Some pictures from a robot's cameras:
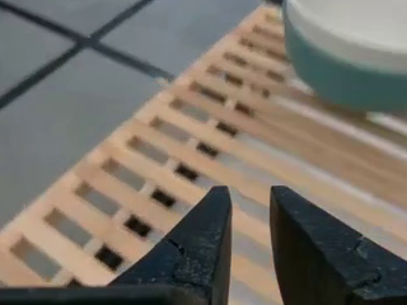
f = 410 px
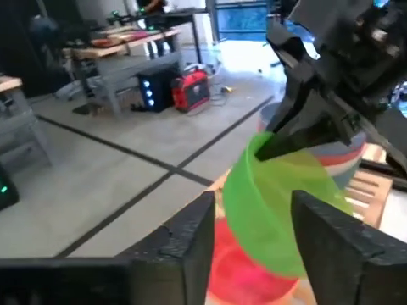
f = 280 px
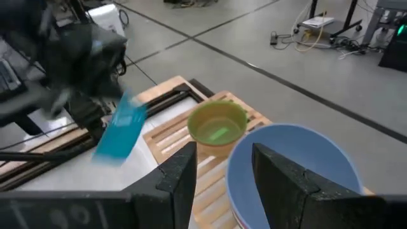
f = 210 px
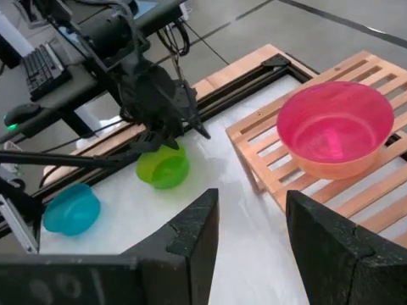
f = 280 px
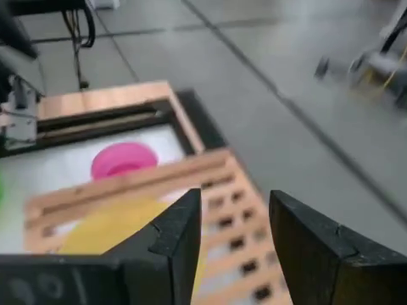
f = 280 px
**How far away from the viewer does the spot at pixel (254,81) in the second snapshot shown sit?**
about 4.055 meters

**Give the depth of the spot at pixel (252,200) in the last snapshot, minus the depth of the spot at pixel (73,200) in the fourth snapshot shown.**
-0.353 meters

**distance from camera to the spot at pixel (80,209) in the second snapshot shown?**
about 2.125 meters

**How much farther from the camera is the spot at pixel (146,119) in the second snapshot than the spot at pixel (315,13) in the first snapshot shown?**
3.151 meters

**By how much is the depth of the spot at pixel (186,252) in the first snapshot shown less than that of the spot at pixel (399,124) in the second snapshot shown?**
0.100 meters

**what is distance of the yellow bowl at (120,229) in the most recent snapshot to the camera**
about 0.261 meters

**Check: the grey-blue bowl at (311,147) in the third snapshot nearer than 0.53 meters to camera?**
yep

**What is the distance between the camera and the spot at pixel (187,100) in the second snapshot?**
about 3.386 meters

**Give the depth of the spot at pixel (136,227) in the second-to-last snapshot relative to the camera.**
about 0.604 meters

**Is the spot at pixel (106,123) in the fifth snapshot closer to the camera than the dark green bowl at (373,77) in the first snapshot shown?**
nope

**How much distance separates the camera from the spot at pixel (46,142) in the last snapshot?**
about 0.578 meters

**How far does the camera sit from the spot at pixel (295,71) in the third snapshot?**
about 2.320 meters

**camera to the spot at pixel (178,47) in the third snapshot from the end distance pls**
about 3.186 meters

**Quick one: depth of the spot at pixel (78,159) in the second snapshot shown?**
about 2.825 meters

